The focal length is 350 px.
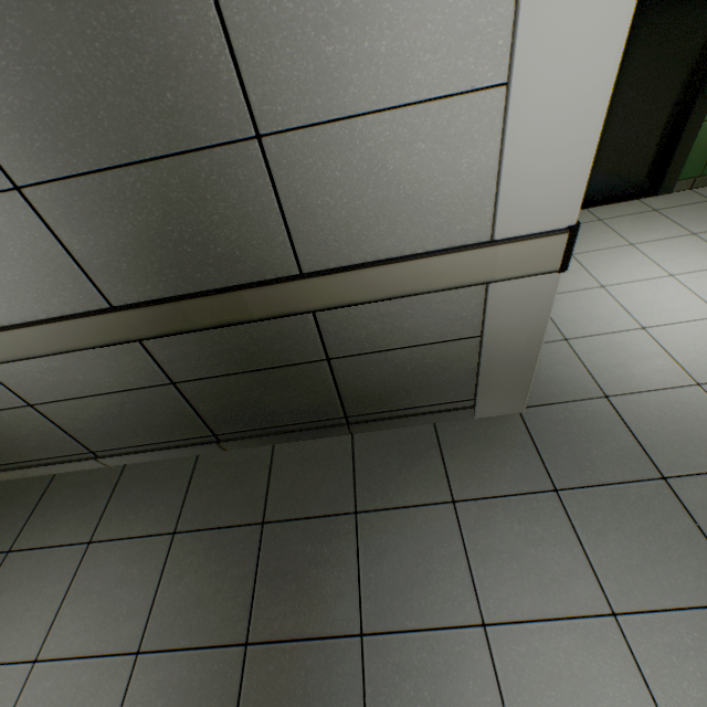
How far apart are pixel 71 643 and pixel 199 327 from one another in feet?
5.22

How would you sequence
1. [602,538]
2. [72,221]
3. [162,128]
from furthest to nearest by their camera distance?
[602,538] → [72,221] → [162,128]

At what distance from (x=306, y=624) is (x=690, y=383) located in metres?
2.41

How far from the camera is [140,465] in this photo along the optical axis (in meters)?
2.28

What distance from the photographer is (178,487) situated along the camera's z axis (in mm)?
2117

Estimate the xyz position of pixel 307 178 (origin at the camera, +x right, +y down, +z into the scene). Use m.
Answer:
(-0.15, -0.58, 1.16)

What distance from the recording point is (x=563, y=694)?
126 centimetres

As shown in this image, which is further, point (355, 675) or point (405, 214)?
point (355, 675)

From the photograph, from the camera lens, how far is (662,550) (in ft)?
4.92

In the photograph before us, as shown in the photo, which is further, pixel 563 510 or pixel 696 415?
pixel 696 415

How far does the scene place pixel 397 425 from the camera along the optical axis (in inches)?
83.9

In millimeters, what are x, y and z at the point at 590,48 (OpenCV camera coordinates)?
(633, -816, 944)

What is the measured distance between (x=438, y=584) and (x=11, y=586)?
2.21 metres

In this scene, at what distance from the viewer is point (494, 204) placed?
125cm

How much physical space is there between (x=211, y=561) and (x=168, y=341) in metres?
1.12

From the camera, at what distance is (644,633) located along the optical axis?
133cm

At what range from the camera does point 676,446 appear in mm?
1793

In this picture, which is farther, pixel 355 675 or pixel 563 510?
pixel 563 510

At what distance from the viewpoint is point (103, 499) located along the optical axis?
215 cm

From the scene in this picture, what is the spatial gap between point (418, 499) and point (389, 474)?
20 centimetres

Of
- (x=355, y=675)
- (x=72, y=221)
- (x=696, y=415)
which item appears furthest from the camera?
(x=696, y=415)

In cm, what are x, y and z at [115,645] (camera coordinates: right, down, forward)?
(-108, 132, 160)

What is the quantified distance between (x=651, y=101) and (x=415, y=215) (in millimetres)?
3474
